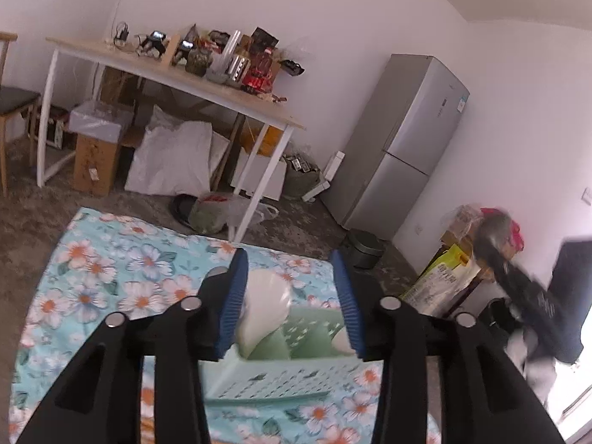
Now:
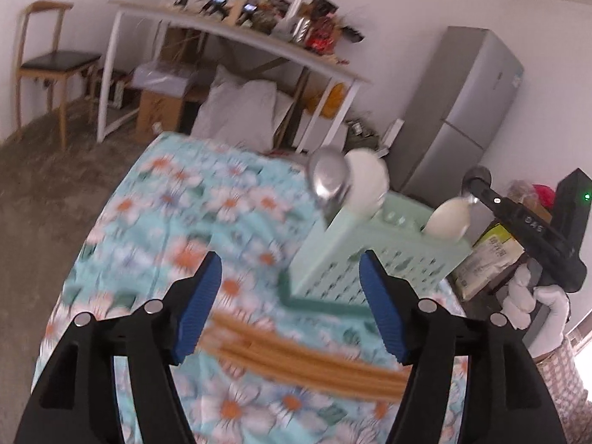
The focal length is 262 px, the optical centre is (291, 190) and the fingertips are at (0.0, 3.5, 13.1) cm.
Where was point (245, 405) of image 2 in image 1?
out of view
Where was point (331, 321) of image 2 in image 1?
[249, 414]
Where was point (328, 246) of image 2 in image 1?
[224, 374]
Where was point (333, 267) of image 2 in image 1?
[236, 384]
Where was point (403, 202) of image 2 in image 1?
[311, 309]
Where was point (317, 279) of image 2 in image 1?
[225, 390]
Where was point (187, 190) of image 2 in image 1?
[102, 287]
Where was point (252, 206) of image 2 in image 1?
[165, 303]
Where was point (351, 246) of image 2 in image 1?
[246, 374]
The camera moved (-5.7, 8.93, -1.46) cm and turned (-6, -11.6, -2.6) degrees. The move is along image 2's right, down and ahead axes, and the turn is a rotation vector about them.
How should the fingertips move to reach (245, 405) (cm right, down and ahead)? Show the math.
In image 1: out of view, so can't triangulate
Estimated depth: about 15.4 cm
Right of the camera: about -3.6 cm
Down from the camera: about 17.2 cm
From the fingertips = (right, down, depth) - fingertips = (-3.6, 17.2, 15.4) - (0.0, 3.5, 13.1) = (-3.6, 13.7, 2.3) cm
Would closing now pinch that exact spot? no
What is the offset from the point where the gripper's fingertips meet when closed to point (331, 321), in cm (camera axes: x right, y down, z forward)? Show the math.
In image 1: (249, 414)
Lens distortion: too large to triangulate
Estimated depth: about 26.6 cm
Right of the camera: about 4.5 cm
Down from the camera: about 14.7 cm
From the fingertips = (right, down, depth) - fingertips = (4.5, 14.7, 26.6) - (0.0, 3.5, 13.1) = (4.5, 11.2, 13.5) cm
Would closing now pinch that exact spot? no
